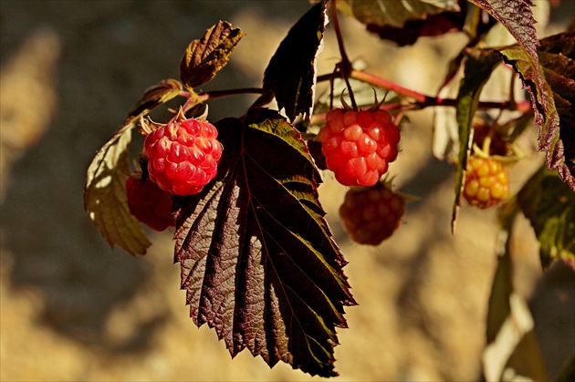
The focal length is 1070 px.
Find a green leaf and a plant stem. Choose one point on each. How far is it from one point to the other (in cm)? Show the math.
Green leaf: at (467, 109), depth ~ 24.7 cm
Plant stem: at (422, 97), depth ~ 26.4 cm
Difference in the image plane ~ 1.0 cm
Depth difference = 26.4 - 24.7 = 1.7 cm
Distance = sqrt(difference in the image plane**2 + depth difference**2) = sqrt(1.0**2 + 1.7**2) = 2.0 cm
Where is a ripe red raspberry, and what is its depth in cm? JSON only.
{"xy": [359, 145], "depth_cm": 23.6}
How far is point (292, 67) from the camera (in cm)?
22.8
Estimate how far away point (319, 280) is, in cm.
23.1
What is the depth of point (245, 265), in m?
0.233
